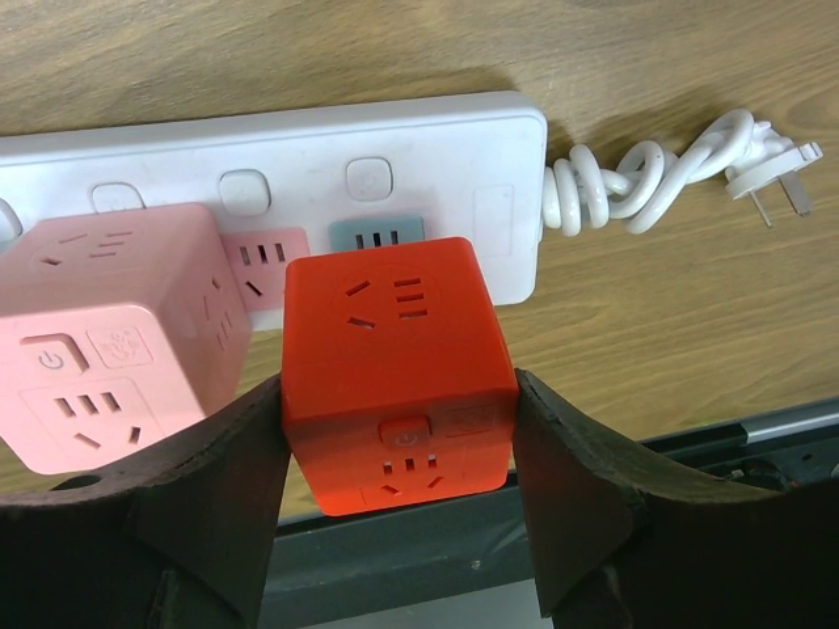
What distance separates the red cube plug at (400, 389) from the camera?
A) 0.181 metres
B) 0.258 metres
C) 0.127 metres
C) 0.127 metres
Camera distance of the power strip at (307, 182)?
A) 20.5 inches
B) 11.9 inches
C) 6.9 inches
C) 6.9 inches
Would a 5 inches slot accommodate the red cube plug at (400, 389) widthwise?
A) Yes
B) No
A) Yes
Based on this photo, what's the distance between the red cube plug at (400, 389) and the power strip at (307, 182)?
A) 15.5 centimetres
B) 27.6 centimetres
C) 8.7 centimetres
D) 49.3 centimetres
C) 8.7 centimetres
